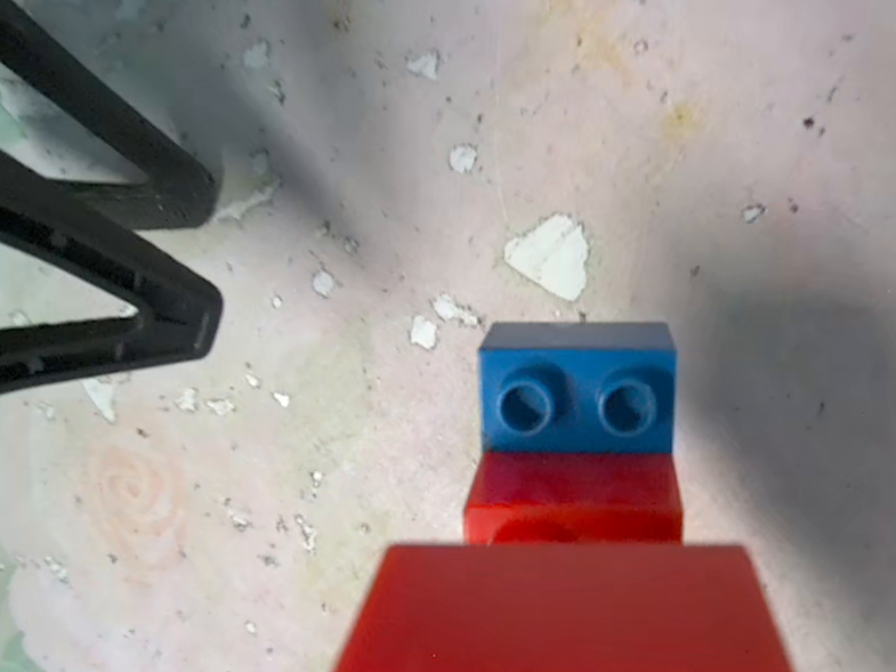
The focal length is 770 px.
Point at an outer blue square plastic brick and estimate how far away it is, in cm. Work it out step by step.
Pixel: (574, 381)
Edges: (481, 387), (673, 387)
Span in pixels = 673 - 481 = 192 px
Physical span ≈ 2.5 cm
Depth = focal length * physical span / span in pixels = 770 * 2.5 / 192 = 10.0 cm
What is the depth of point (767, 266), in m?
0.171
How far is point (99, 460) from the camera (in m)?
0.228
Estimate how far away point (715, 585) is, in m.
0.063
